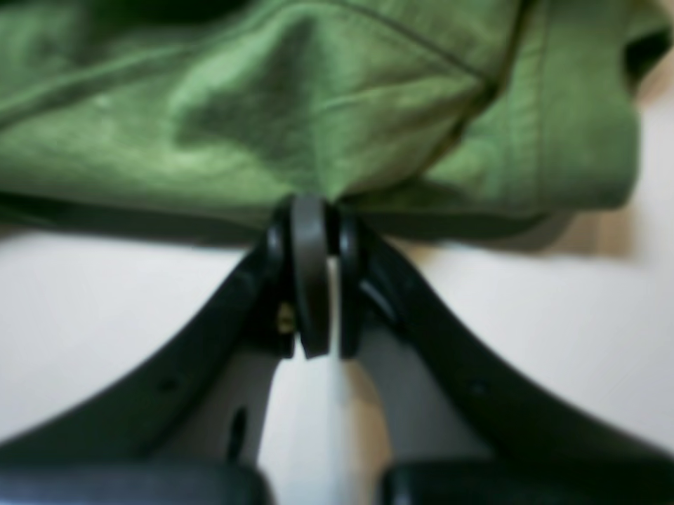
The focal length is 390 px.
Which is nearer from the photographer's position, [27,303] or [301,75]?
[301,75]

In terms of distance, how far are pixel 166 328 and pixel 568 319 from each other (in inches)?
5.27

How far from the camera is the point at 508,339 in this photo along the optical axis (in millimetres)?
125

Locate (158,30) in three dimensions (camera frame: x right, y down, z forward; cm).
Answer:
(-5.0, -6.2, 10.5)

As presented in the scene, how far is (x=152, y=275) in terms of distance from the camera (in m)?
0.136

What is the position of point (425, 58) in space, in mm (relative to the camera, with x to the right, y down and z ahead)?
(23, -49, 99)

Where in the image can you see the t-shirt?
[227, 118]

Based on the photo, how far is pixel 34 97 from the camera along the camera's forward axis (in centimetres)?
10.7

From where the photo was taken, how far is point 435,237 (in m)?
0.130

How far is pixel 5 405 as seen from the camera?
0.139m

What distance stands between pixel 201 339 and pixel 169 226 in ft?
0.285

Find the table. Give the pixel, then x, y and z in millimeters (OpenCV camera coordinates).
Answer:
(578, 337), at (77, 27, 123)

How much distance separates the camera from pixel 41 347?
139 mm

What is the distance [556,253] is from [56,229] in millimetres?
179

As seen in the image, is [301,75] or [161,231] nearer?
[301,75]

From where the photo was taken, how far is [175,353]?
0.205 feet

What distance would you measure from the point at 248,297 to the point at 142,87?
0.075m

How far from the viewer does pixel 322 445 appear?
0.426 ft
